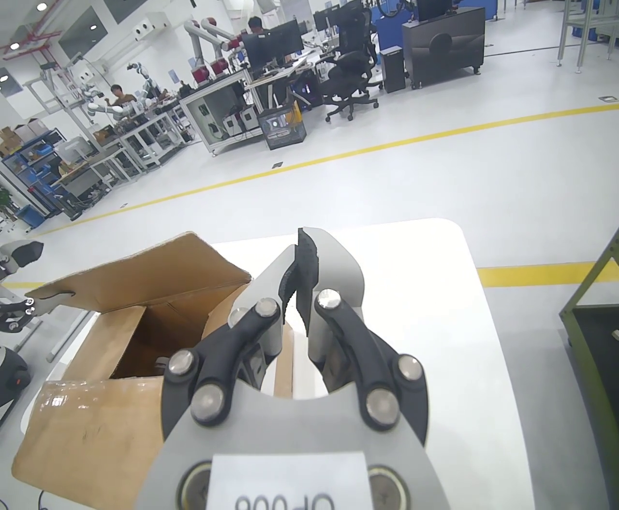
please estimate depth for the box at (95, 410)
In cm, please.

Around 24.1 centimeters.

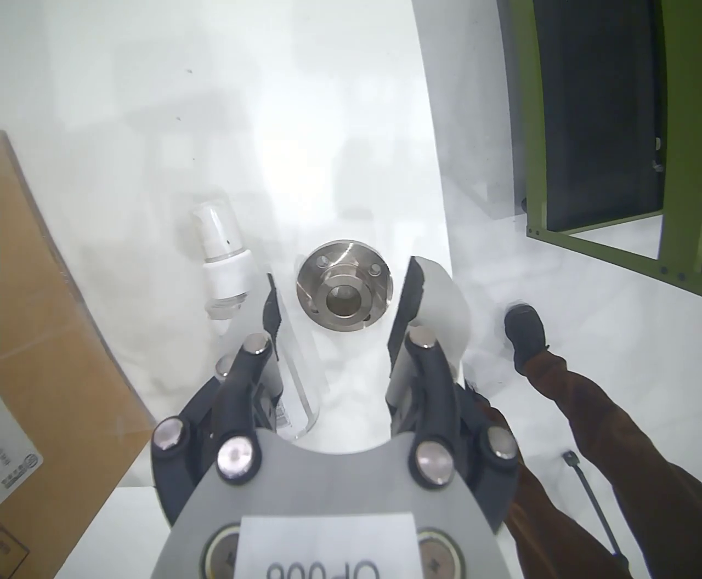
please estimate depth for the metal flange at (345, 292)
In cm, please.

Around 14.2 centimeters.

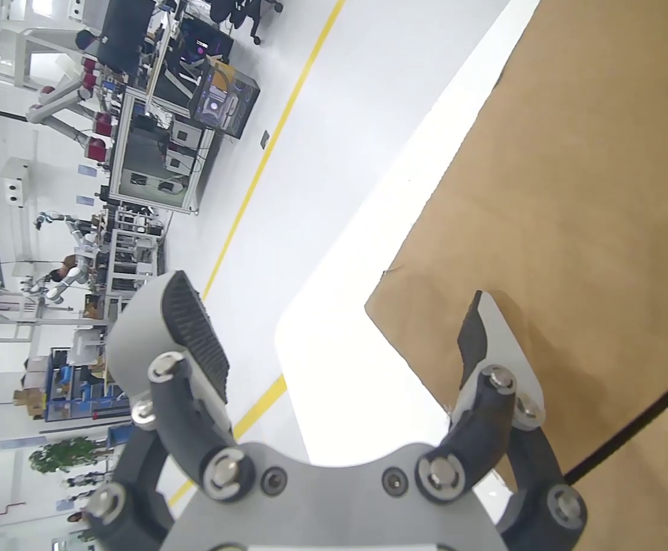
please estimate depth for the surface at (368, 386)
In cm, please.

Around 38.2 centimeters.

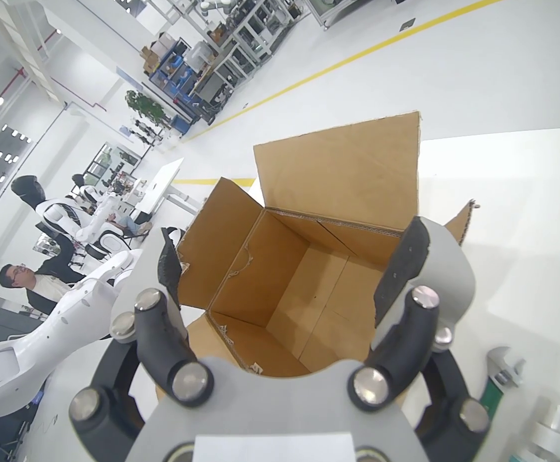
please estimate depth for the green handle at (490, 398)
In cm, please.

Around 24.7 centimeters.

